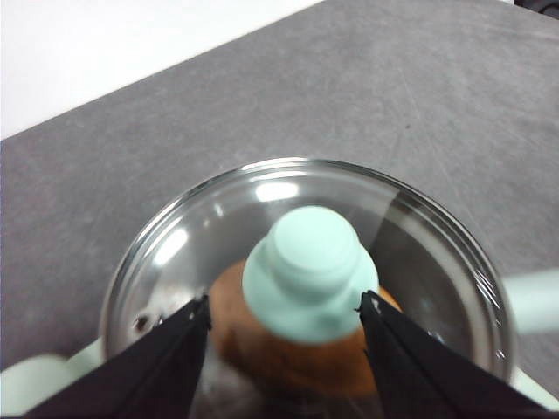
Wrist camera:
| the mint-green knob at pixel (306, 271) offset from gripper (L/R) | right by 0.005 m |
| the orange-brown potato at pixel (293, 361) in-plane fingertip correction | right by 0.001 m, down by 0.032 m |
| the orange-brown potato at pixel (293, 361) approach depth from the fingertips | 0.011 m |
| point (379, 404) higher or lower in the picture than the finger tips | lower |
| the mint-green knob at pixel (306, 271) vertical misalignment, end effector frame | up by 0.010 m |
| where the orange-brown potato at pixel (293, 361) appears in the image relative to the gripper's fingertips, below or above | below |
